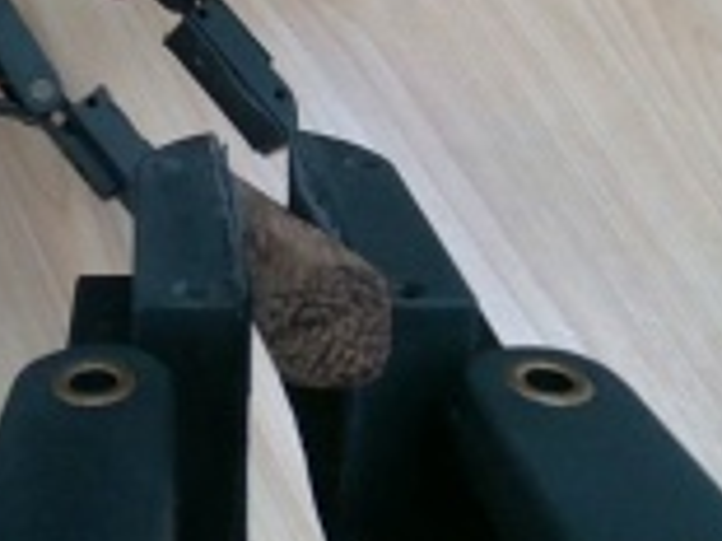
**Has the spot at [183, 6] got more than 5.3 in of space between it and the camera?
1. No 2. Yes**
2

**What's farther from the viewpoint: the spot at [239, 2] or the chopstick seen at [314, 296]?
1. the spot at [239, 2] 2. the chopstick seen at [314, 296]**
1

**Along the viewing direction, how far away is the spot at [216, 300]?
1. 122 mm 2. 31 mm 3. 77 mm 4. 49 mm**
3

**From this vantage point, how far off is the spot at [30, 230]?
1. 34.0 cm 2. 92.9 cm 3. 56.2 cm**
1

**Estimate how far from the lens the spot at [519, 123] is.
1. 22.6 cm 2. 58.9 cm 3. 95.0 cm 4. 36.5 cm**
4

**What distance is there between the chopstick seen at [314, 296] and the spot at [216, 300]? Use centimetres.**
0.8 cm

